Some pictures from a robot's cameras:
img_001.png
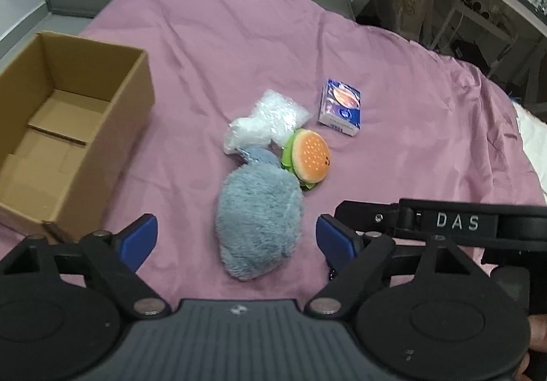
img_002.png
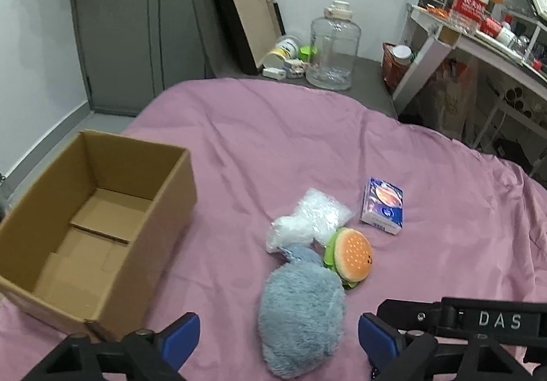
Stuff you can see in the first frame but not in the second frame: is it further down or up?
Down
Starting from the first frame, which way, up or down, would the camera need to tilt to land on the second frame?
Up
